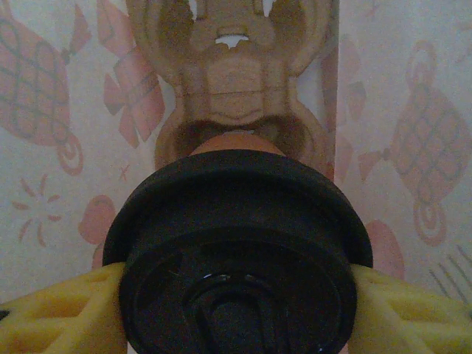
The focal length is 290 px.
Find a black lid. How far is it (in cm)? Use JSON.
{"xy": [238, 243], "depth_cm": 6.9}
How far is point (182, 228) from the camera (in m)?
0.068
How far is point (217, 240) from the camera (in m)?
0.066
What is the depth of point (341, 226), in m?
0.085
